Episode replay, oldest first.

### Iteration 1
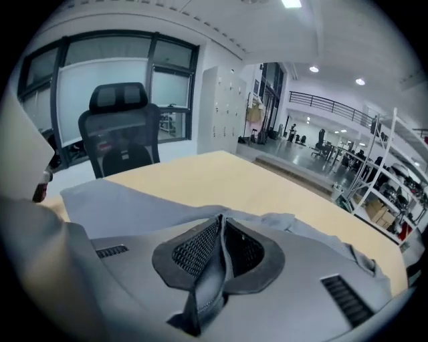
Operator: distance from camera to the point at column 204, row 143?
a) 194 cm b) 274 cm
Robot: a)

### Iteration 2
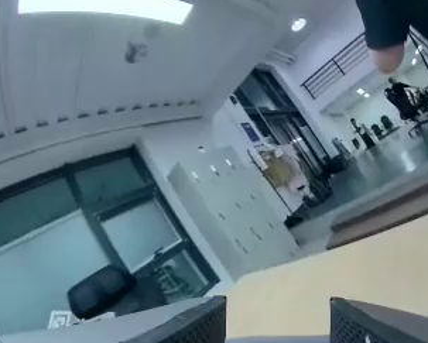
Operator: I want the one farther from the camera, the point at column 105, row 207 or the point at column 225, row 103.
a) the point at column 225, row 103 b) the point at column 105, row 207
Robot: a)
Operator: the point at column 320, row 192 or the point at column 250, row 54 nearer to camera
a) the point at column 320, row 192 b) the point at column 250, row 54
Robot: b)
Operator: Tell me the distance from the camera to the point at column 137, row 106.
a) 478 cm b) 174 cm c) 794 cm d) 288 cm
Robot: d)
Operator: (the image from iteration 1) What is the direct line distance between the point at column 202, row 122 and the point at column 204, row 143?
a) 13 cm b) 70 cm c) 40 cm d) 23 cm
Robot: c)
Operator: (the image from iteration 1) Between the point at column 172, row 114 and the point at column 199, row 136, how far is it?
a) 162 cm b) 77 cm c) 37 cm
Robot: b)
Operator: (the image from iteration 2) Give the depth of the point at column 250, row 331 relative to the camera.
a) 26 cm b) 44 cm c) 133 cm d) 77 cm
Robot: b)
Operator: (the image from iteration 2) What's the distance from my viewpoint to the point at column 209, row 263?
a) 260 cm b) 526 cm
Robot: a)
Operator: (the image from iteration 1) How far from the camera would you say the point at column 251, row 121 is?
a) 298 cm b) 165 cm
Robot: a)
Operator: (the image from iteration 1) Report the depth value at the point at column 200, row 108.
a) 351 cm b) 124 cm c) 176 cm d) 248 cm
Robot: c)
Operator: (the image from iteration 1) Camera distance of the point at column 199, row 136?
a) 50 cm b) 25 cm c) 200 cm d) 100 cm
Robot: c)
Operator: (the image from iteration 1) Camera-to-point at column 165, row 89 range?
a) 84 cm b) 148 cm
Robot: b)
